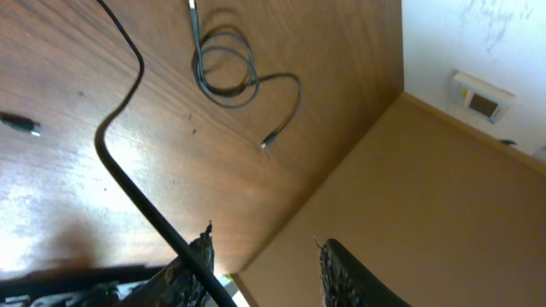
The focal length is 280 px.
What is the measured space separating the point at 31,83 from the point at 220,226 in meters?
0.460

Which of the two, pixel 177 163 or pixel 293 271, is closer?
pixel 177 163

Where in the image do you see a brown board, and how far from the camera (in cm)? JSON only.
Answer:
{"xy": [410, 196], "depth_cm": 77.9}

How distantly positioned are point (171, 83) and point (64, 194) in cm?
18.5

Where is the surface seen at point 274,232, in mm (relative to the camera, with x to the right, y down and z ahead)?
(2, 251, 888)

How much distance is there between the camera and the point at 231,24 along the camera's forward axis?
13.32 inches

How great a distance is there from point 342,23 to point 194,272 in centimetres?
49.8

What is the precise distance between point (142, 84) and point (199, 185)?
22.3cm

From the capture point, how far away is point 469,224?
699 mm

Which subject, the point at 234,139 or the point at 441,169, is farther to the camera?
the point at 441,169

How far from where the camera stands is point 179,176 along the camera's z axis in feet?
1.448

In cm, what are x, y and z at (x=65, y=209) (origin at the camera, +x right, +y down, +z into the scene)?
(-26.0, 6.9, 34.2)

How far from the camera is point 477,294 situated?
0.650 metres

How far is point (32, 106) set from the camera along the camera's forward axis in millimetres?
255

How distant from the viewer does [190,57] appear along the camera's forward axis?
1.081 feet

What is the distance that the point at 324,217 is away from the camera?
86.9 cm

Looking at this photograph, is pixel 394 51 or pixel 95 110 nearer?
pixel 95 110

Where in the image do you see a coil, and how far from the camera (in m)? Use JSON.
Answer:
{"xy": [226, 72], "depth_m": 0.378}

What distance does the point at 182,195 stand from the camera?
0.478 metres
